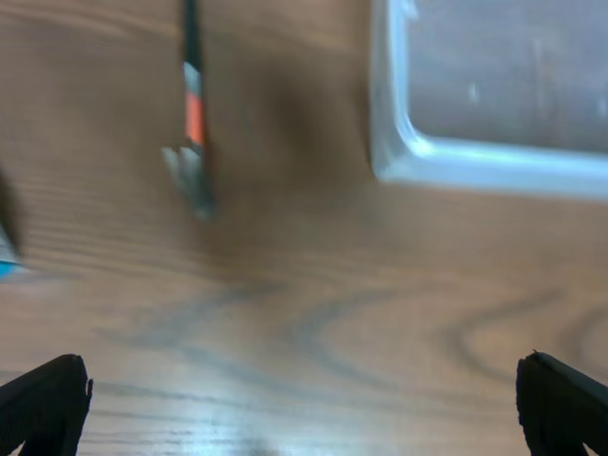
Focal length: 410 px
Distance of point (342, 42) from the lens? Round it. 33 cm
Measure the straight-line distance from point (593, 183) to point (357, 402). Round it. 22 cm
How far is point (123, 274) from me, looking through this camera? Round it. 28 cm
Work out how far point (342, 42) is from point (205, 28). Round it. 11 cm
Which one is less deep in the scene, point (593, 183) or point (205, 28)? point (593, 183)
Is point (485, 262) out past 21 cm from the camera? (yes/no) yes
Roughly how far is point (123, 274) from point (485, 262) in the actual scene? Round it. 26 cm
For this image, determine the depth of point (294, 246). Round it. 30 cm
